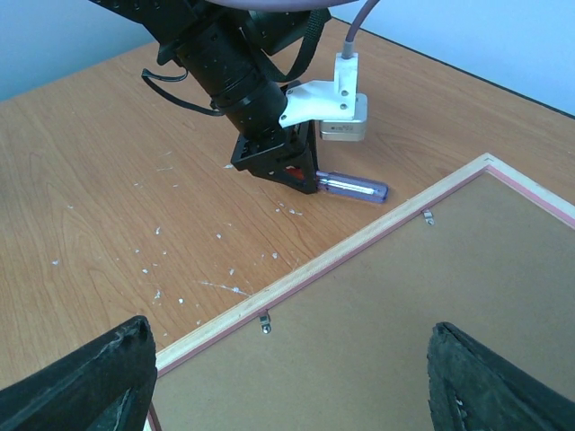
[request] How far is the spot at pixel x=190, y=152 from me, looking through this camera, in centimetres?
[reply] 47.7 centimetres
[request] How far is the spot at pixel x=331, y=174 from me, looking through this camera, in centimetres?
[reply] 39.7 centimetres
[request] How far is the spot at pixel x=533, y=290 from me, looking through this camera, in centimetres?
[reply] 31.0 centimetres
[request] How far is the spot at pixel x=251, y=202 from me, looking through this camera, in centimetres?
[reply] 40.9 centimetres
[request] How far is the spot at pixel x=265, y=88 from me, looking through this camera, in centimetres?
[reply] 30.5 centimetres
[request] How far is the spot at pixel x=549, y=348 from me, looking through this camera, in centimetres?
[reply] 27.9 centimetres
